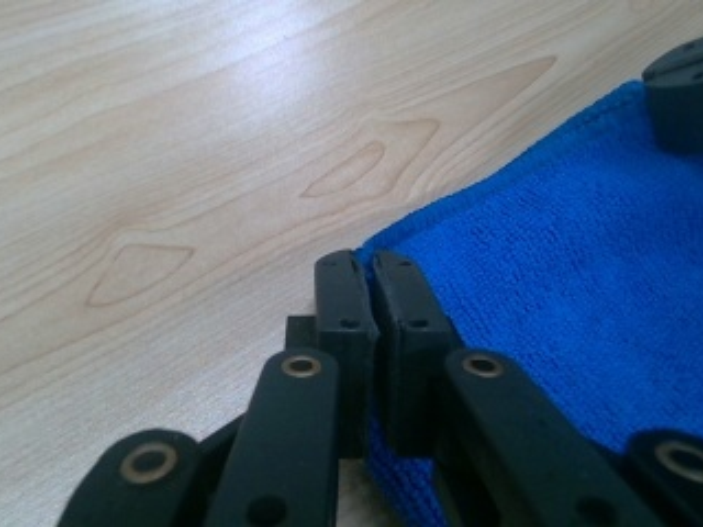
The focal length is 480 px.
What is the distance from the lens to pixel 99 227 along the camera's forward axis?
0.131m

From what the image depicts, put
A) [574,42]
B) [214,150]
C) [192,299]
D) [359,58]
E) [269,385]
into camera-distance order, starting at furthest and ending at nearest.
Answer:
[574,42] → [359,58] → [214,150] → [192,299] → [269,385]

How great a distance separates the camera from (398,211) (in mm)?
152

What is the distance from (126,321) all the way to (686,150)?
0.164 meters

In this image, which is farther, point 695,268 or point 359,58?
point 359,58

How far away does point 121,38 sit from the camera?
0.172 metres

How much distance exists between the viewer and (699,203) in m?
0.153

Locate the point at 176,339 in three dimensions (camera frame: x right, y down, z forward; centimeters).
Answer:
(-4.5, 1.9, 11.9)

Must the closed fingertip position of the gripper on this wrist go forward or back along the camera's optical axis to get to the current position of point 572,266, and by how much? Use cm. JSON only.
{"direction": "forward", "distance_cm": 1.8}

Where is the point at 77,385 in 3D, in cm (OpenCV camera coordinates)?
(-6.6, 2.9, 10.9)

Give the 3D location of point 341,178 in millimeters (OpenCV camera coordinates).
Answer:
(-4, -27, 155)

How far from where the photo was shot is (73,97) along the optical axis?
15.4cm

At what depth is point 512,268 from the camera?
0.417 ft

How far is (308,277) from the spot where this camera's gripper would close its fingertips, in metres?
0.024

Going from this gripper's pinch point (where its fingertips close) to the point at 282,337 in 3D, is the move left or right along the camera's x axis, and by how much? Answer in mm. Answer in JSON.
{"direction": "left", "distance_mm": 19}

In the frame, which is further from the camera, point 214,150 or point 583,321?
point 214,150

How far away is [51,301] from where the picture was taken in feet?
0.387

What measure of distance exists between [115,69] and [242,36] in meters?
0.050

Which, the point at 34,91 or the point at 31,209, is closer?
the point at 31,209

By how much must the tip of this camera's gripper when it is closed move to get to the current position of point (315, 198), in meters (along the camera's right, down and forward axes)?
(-0.012, -0.028, 0.035)

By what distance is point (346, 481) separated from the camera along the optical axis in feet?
0.305

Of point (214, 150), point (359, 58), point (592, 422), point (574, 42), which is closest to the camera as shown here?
point (592, 422)

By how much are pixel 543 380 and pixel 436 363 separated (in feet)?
0.150

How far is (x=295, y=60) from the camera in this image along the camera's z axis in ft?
0.591

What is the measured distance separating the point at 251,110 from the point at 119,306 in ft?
0.268

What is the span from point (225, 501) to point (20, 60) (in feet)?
0.590

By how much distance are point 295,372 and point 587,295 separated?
90 mm
